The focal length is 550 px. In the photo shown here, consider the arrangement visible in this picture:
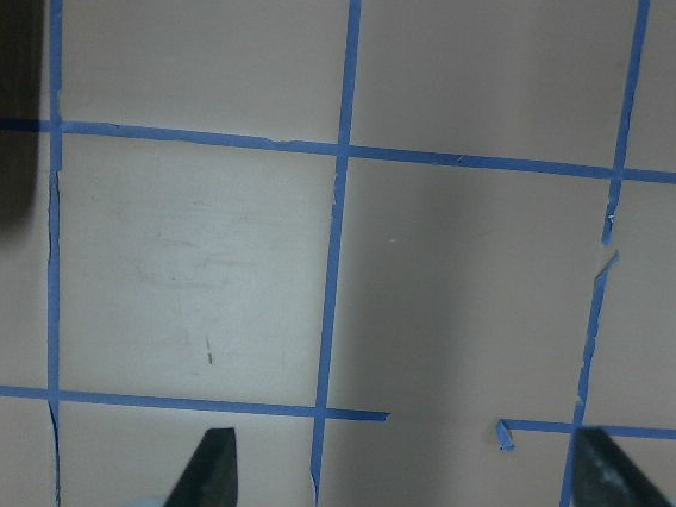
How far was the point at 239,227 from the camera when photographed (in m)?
0.48

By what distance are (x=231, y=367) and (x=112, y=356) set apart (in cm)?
10.6

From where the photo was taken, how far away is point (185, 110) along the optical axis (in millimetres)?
465

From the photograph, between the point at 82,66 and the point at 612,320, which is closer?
the point at 82,66

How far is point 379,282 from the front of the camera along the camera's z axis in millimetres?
491

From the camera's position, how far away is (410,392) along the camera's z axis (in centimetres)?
50.9

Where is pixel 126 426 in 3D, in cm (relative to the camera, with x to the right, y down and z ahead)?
(-19.3, 15.8, 51.5)

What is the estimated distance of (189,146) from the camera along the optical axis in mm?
470

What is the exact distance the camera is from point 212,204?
0.48 m

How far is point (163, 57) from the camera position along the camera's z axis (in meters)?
0.46

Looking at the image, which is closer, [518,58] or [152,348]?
[518,58]

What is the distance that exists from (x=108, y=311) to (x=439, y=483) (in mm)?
344

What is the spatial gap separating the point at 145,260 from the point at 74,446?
0.19 metres

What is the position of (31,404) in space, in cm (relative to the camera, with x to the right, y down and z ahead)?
(-27.7, 13.6, 51.1)

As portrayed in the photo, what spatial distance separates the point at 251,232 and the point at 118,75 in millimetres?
169

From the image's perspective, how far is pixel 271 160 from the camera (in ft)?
1.55

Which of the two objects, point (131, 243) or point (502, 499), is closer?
point (131, 243)

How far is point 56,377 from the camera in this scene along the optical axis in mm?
506

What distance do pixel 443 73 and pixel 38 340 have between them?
424 millimetres

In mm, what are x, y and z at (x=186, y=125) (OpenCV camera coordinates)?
(-127, -108, 467)

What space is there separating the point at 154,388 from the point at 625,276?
438 mm
